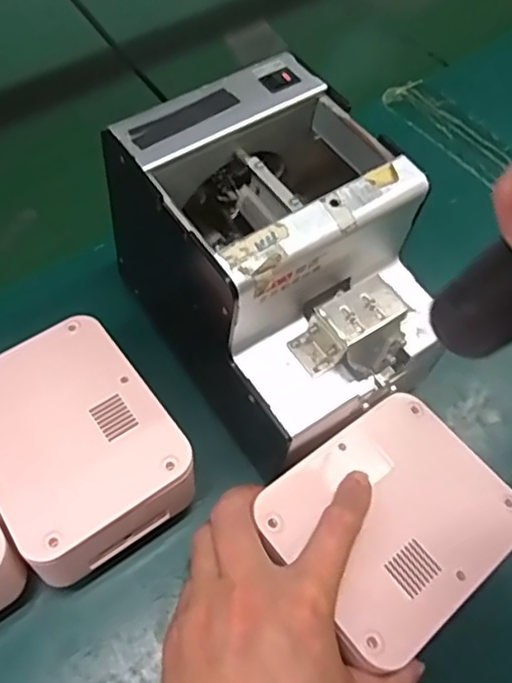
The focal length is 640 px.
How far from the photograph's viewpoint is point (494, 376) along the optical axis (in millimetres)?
435

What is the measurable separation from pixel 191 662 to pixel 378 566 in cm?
10.3

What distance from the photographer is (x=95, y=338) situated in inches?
14.79

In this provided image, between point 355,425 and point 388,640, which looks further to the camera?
point 355,425

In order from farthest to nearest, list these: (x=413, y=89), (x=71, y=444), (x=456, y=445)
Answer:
1. (x=413, y=89)
2. (x=456, y=445)
3. (x=71, y=444)

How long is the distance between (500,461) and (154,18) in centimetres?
75.9

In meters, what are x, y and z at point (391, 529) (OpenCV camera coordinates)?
(0.068, 0.095, 0.336)

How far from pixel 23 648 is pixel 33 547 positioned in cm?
7.7

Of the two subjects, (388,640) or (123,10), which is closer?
(388,640)

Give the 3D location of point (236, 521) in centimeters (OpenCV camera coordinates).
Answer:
(-1.0, 8.6, 31.2)

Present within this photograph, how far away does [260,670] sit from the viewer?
26.1 centimetres

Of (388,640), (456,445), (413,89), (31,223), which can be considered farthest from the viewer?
(413,89)

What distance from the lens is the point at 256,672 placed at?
261 millimetres

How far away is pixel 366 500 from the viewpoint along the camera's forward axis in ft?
1.068

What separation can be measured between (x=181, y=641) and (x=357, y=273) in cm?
21.5

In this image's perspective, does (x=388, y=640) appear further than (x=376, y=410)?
No

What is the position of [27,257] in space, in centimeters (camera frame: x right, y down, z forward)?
(-17.7, -6.5, 47.8)

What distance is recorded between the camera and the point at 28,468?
32.8cm

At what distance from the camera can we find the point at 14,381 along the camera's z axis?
0.357 meters

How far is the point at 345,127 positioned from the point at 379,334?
0.117 m

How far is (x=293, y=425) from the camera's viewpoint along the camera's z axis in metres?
0.330

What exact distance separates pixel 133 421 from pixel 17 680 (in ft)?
0.481

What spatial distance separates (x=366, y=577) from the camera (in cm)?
31.9
